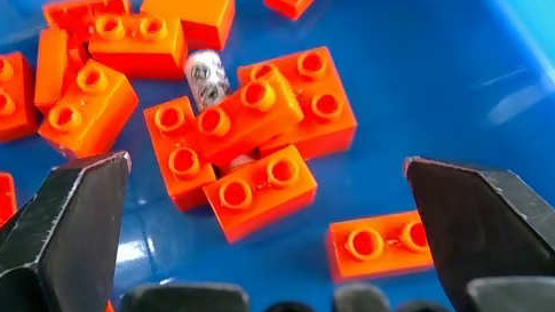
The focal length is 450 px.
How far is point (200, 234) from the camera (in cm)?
14.6
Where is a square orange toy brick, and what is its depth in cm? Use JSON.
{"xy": [381, 245], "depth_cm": 12.1}
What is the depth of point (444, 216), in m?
0.09
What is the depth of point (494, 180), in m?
0.07
